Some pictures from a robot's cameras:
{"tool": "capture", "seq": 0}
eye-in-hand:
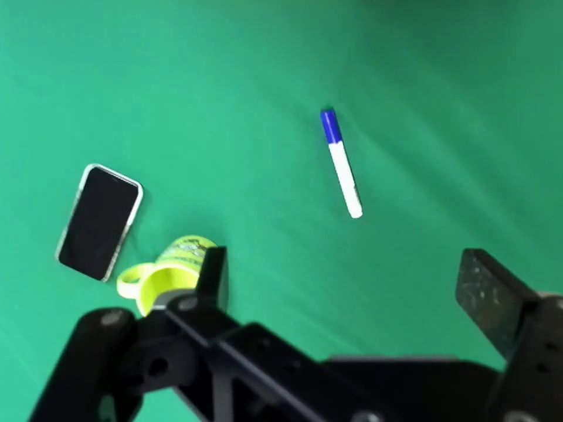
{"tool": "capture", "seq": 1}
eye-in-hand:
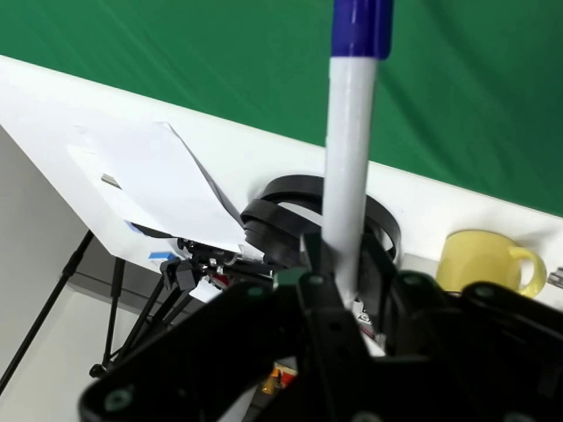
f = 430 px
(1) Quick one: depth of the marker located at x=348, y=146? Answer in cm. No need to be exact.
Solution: Approx. 14 cm
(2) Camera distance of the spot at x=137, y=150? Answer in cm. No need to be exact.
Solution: Approx. 62 cm
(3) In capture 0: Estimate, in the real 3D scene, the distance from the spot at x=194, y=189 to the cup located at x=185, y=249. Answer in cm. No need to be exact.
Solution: Approx. 8 cm
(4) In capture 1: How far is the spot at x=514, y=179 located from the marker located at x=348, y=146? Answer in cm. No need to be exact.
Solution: Approx. 30 cm
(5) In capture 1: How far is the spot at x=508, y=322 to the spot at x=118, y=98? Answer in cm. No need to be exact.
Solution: Approx. 52 cm
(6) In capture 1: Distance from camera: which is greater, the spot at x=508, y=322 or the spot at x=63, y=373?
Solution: The spot at x=63, y=373
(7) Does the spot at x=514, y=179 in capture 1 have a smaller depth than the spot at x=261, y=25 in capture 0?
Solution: Yes
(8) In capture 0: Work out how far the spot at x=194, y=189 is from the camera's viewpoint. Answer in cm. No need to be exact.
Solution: Approx. 53 cm
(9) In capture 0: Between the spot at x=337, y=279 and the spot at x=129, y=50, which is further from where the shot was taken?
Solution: The spot at x=337, y=279
